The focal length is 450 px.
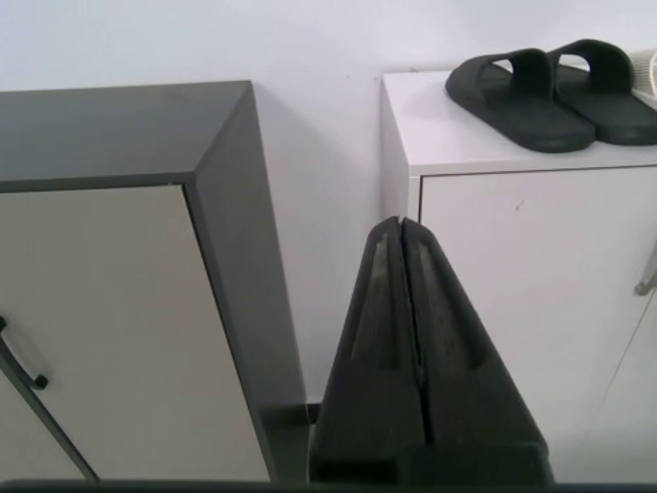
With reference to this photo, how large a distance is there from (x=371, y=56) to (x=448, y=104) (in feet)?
0.589

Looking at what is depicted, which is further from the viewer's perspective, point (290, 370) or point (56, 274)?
point (290, 370)

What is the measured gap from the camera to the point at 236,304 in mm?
521

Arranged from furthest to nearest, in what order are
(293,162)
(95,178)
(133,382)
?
(293,162), (133,382), (95,178)

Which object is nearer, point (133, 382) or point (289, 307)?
point (133, 382)

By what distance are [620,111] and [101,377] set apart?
66.6 cm

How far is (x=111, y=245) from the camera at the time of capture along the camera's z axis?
44.7 cm

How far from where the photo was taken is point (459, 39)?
2.058 feet

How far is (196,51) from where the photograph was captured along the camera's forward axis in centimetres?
64.3

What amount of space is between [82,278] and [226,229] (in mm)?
151

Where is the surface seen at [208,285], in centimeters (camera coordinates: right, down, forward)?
(-12.3, 4.0, 47.2)

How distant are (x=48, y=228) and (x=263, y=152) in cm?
34.5

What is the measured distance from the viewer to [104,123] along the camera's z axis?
1.719ft

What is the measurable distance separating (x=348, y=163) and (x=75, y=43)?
417 millimetres

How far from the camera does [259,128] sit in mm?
696

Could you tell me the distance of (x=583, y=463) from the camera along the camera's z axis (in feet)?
2.387

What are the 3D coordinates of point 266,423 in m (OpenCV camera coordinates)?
(-0.091, 0.259, 0.657)

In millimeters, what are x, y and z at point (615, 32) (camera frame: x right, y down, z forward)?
(417, -312, 617)

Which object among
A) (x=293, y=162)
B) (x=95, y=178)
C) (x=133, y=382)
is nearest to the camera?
(x=95, y=178)

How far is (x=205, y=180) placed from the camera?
43.2 centimetres

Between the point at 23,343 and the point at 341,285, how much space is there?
0.524 metres

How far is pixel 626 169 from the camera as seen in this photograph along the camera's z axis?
0.390 meters

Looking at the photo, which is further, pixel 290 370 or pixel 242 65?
pixel 290 370
